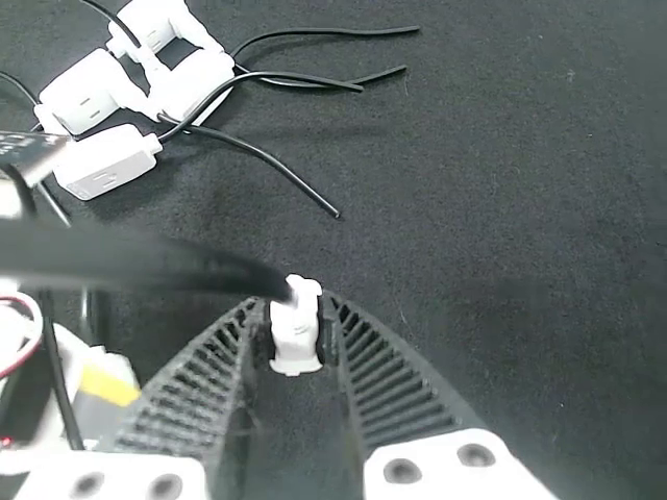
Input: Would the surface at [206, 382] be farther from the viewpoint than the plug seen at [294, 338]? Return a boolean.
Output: false
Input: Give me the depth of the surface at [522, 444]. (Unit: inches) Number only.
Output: 8.3
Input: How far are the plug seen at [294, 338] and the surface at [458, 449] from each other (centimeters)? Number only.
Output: 5.4
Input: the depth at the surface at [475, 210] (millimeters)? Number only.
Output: 258
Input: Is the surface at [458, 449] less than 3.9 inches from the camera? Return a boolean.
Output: true
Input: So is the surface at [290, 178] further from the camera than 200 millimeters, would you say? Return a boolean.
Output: true
